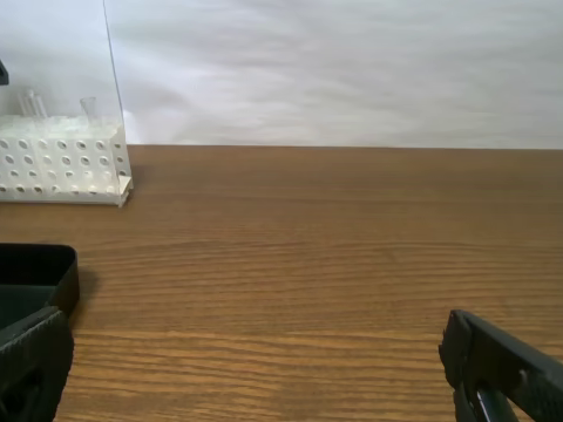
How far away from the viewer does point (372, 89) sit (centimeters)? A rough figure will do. Around 59 centimeters.
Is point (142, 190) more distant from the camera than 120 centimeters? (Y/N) N.
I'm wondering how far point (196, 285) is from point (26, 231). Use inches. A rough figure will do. Around 8 inches.
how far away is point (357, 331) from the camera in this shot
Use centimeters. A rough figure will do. Around 31 centimeters.
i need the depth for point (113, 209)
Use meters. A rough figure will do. Around 0.45 meters.
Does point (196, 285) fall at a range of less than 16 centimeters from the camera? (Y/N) N.
